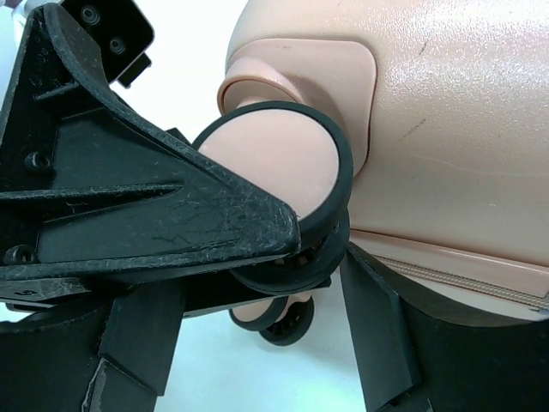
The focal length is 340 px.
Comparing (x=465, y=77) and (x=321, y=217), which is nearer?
(x=321, y=217)

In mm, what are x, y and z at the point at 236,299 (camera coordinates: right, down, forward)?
(-17, 37, 140)

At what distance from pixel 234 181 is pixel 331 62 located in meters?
0.074

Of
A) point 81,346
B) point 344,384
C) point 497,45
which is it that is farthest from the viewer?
point 344,384

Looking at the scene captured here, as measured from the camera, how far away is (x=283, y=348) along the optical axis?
0.285 meters

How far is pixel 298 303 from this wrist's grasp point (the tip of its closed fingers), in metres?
0.134

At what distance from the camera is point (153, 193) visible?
90 mm

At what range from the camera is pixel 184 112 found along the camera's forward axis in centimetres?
46.9

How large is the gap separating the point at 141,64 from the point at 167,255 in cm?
15.0

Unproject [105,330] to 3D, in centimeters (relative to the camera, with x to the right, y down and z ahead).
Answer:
(-4.0, 2.8, 7.8)

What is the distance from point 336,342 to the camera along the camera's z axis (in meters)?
0.281

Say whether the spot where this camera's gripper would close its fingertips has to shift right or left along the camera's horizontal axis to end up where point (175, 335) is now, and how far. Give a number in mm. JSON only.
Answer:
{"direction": "left", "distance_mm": 33}

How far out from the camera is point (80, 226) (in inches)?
3.63

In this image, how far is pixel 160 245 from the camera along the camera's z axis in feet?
0.276

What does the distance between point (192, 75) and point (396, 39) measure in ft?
1.464

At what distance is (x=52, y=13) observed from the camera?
11.0cm

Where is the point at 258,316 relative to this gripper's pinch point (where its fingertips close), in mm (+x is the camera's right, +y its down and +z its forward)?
(-7, 56, 87)

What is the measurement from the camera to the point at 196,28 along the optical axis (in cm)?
57.9

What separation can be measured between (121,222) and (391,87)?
0.106m

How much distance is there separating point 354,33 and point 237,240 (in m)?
0.097

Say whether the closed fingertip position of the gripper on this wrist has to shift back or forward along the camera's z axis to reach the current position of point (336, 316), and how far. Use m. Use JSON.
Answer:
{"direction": "forward", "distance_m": 0.143}

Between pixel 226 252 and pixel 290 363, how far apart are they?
0.231m

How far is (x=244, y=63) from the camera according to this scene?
0.468ft

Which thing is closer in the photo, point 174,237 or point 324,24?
point 174,237

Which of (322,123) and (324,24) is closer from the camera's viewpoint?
(322,123)

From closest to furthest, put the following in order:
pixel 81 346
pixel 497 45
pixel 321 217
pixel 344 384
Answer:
pixel 81 346 < pixel 321 217 < pixel 497 45 < pixel 344 384

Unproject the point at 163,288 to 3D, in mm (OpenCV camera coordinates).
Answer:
(-39, 27, 116)
